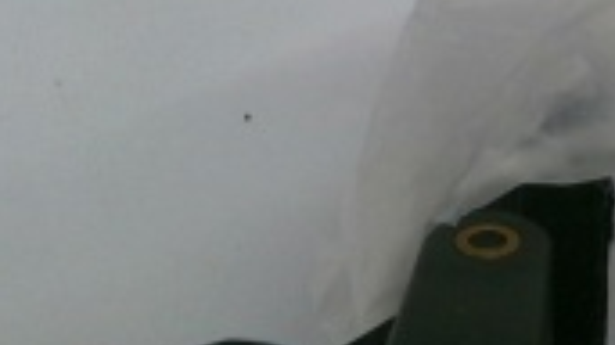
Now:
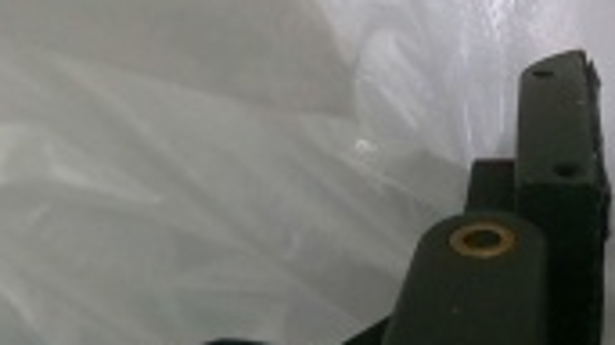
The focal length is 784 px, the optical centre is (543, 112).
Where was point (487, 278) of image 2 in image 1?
on the gripper
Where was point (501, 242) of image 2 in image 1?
on the gripper
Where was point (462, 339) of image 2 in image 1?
on the gripper
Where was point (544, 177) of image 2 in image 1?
on the gripper
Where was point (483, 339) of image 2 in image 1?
on the gripper
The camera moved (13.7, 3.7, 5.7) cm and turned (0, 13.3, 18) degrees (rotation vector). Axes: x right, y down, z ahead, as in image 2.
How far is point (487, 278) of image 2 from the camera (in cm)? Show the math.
In image 1: it moves with the camera, so can't triangulate
Depth by eye ≈ 6.6 cm
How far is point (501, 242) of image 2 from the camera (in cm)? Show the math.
In image 1: it moves with the camera, so can't triangulate
Depth by eye ≈ 7.2 cm
